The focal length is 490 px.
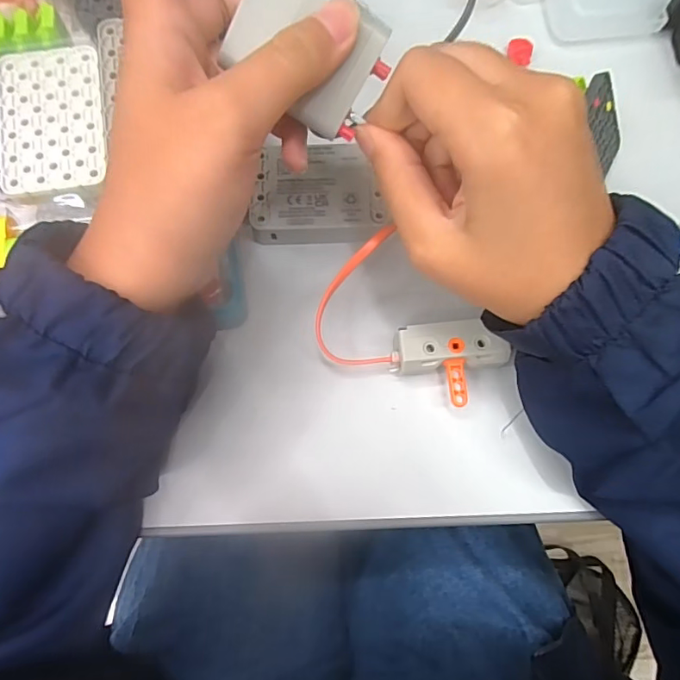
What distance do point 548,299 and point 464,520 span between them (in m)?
0.12

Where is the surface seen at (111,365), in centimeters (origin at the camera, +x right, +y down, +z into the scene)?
(-8.1, 1.0, 17.0)

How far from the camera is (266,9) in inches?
7.04

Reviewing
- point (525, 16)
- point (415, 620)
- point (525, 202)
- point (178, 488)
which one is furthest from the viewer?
point (415, 620)

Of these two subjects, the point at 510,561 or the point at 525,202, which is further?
the point at 510,561

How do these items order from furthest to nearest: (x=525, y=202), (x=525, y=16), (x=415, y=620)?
(x=415, y=620), (x=525, y=16), (x=525, y=202)

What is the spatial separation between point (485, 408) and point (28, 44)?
303 mm

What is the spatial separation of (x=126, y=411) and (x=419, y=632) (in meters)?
0.30

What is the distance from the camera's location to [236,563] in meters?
0.38

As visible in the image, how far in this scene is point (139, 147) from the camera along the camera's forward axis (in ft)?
0.52

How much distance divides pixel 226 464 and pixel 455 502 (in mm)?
118

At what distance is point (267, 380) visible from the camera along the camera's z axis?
257mm

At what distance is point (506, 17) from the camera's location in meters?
0.32

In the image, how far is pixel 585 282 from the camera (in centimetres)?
16.9

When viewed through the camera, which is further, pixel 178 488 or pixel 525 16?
pixel 525 16

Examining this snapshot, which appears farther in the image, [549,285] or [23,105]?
[23,105]

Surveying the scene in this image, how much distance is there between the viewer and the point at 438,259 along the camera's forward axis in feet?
0.61

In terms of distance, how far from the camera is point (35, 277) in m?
0.16

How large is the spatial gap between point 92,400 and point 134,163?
0.261ft

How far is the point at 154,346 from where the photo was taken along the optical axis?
17.7cm

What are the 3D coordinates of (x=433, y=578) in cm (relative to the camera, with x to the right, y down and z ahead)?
(7.2, 18.4, 36.1)

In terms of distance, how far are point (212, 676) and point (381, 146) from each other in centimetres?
36.6

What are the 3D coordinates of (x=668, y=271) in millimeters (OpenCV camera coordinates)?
(117, -24, 177)
